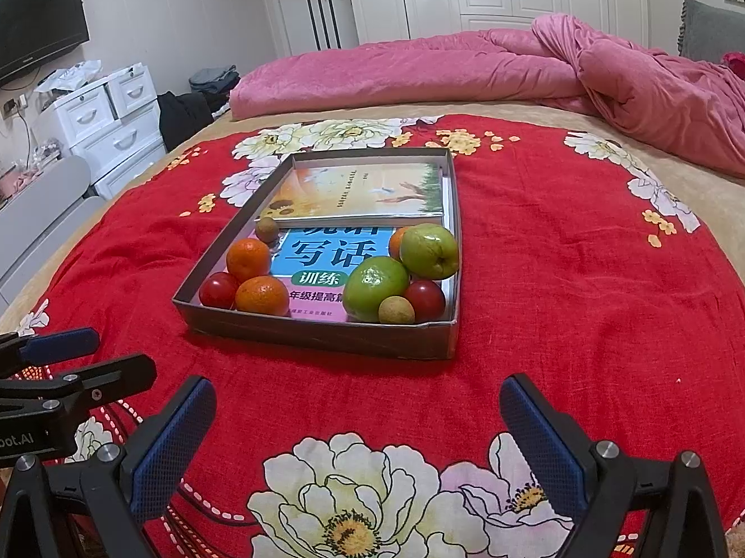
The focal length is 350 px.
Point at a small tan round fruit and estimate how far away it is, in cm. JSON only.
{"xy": [396, 311], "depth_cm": 21.5}
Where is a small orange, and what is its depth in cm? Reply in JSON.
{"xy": [265, 296], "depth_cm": 24.4}
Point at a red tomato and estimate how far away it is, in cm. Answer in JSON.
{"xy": [218, 291], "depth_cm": 25.3}
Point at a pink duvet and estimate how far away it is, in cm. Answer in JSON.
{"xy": [583, 83], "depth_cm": 54.1}
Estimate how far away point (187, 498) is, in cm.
16.8
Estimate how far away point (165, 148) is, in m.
1.429
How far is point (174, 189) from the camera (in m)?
0.496
